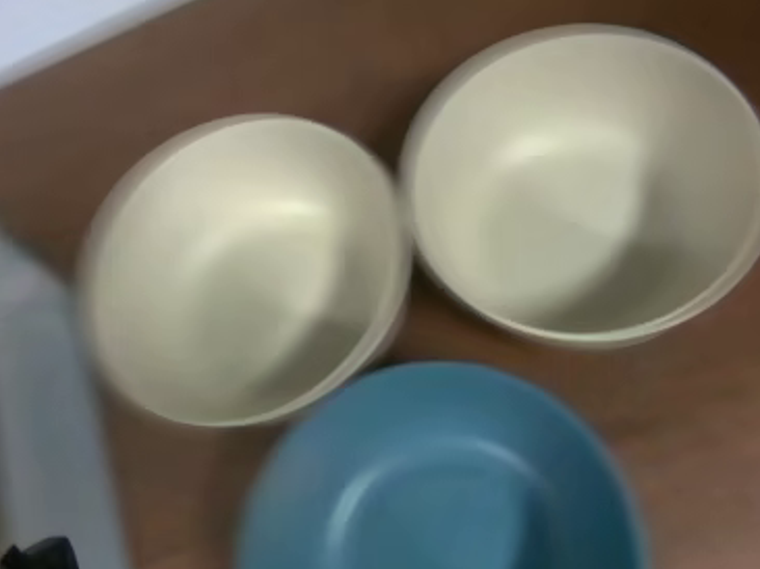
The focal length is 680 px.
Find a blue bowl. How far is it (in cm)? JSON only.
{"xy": [441, 549], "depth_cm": 33.4}
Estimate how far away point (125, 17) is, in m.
0.491
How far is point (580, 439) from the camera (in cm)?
28.2
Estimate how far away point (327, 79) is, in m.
0.441
